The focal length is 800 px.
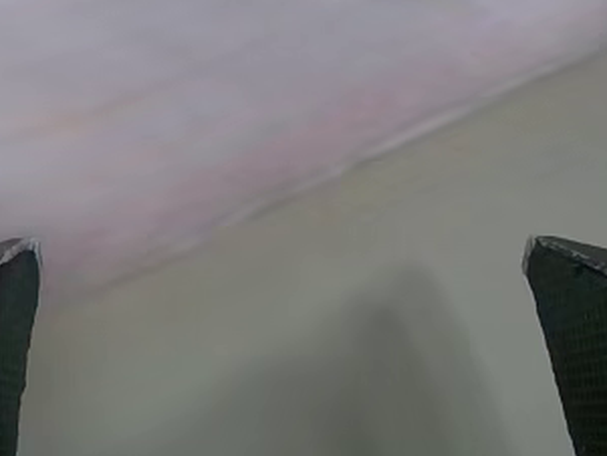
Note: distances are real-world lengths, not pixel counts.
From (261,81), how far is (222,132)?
0.045ft

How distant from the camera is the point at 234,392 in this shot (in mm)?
110

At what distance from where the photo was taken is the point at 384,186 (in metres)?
0.13

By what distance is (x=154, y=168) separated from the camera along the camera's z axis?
0.397 ft

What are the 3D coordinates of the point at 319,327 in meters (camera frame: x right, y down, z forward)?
(0.002, 0.015, 0.118)

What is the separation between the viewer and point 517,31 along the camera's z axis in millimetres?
155

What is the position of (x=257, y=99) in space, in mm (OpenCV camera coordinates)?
(-8, -22, 134)

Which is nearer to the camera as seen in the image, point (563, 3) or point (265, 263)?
point (265, 263)

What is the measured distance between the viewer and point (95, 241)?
0.11 m

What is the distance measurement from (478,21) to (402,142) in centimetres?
3.3

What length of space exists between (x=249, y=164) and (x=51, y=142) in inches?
1.23

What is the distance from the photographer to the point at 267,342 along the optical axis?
11.5cm

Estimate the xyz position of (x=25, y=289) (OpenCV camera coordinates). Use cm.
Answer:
(-3.4, 0.8, 9.5)

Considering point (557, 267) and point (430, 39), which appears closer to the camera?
point (557, 267)

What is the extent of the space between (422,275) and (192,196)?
37 mm

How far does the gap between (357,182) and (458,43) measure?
0.125ft

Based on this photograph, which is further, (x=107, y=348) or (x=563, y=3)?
(x=563, y=3)

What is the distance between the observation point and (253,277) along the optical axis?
0.12m

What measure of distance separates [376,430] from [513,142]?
0.198ft

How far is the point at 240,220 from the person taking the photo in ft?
0.41

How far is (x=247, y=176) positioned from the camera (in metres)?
0.13
